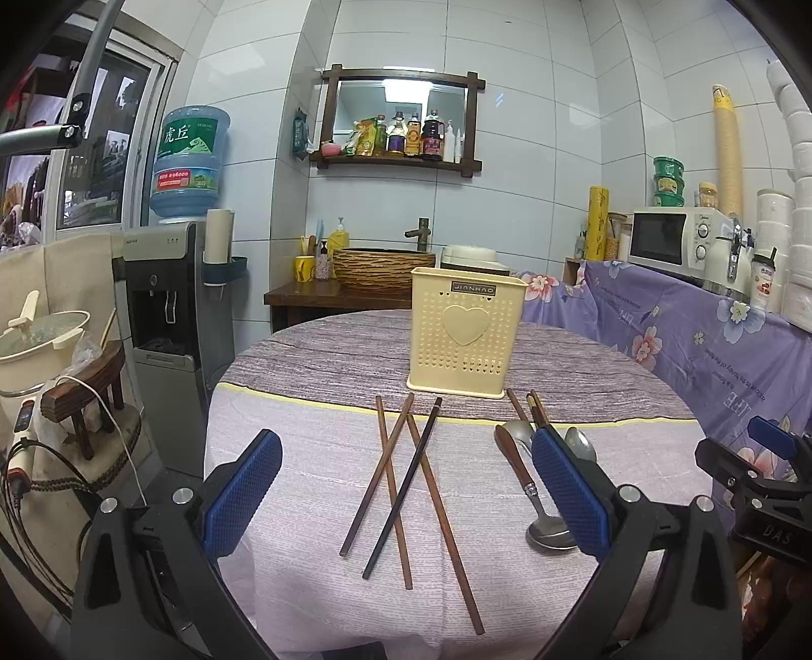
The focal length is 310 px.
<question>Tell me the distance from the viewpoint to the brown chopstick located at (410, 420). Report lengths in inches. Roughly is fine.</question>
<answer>13 inches.</answer>
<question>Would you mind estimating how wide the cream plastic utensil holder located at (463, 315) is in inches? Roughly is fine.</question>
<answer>5 inches.</answer>
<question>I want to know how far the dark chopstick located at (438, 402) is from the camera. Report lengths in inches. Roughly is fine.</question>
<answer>14 inches.</answer>
